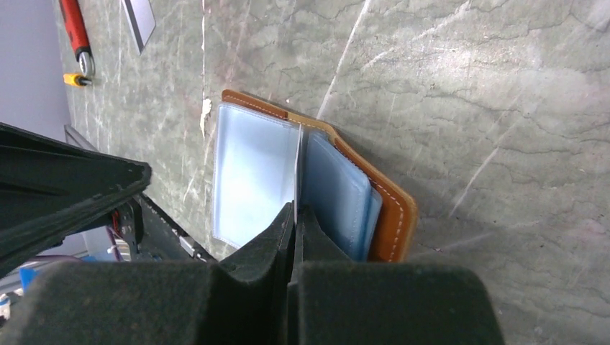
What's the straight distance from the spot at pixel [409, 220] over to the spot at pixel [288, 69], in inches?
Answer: Around 4.0 inches.
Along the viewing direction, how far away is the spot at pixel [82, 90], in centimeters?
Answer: 48.8 centimeters from the camera.
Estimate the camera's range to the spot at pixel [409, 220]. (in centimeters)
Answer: I'd say 11.8 centimeters.
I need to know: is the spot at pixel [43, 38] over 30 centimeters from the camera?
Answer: Yes
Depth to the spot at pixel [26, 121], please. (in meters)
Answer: It's 0.576 meters away.
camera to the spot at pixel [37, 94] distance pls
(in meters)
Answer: Close to 0.572 meters.
